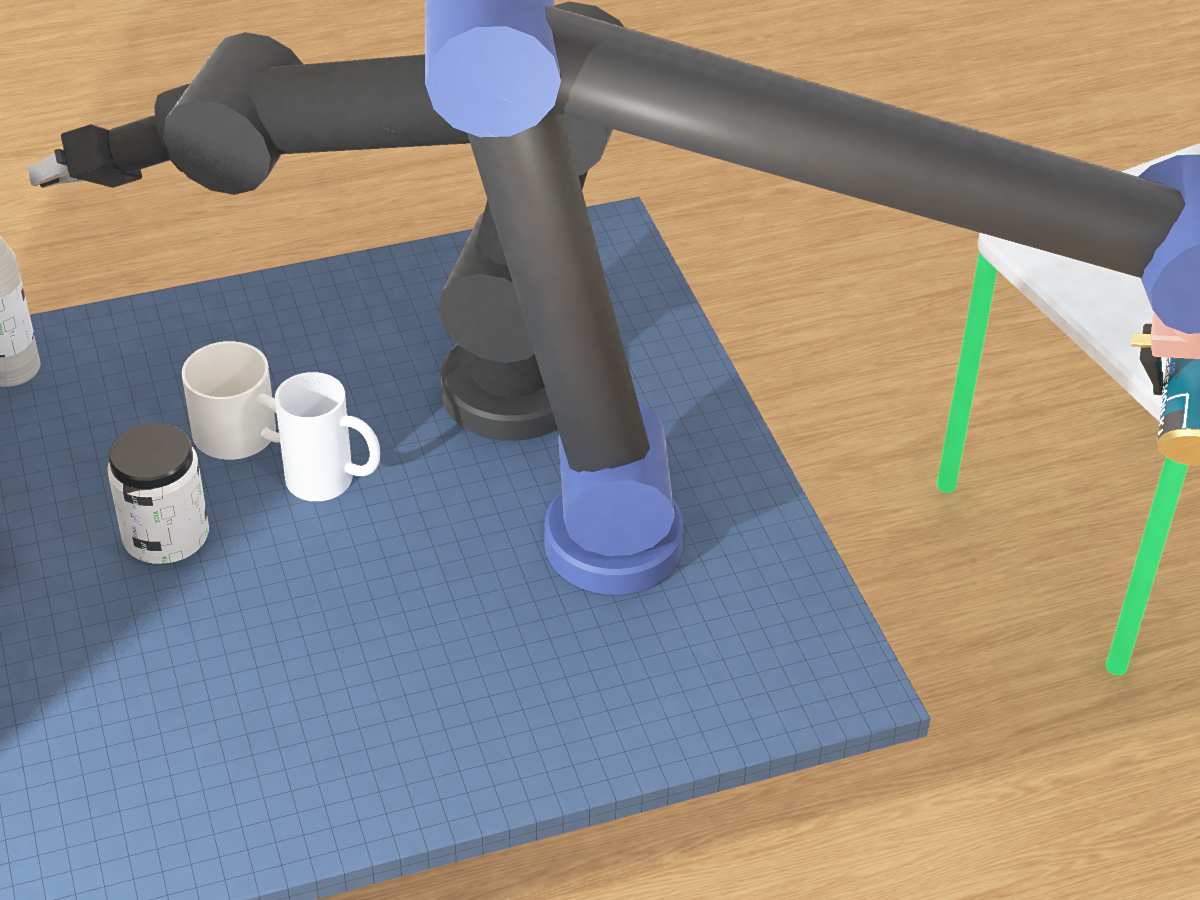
> Looking at the picture, what's the actual width of the jar, in centimetres? Tell me briefly.
8cm
> Looking at the picture, what's the actual width of the mug at (x=235, y=415), in centimetres? Tell me briefly.
8cm
> How far away from the viewer does the mug at (x=235, y=415) sit, in centimetres? Tell me briefly.
The mug at (x=235, y=415) sits about 204cm away.
> Report the longest visible dimension of the jar. (in centimetres) Tell me briefly.
around 13cm
